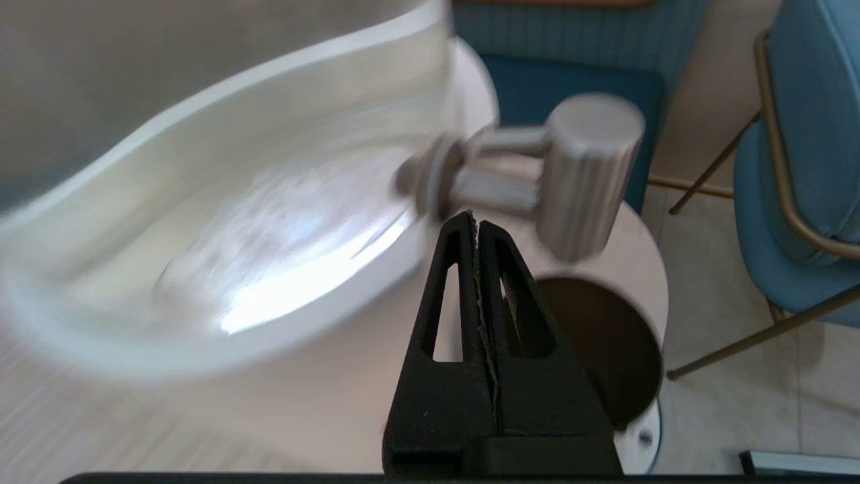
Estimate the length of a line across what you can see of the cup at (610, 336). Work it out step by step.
True span ≈ 6.4 cm
Opposite edges: (578, 279), (648, 405)
Span in the image = √((648 − 578)² + (405 − 279)²) = 144 px
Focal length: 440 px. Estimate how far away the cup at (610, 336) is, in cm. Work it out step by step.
Depth = focal length × true span ÷ span in the image = 440 × 6.4 ÷ 144 = 19.6 cm
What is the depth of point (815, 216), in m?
0.57
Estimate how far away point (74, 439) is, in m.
0.37
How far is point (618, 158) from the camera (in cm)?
11.4
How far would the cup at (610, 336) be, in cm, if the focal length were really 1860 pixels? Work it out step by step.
Depth = focal length × true span ÷ span in the image = 1860 × 6.4 ÷ 144 = 82.7 cm
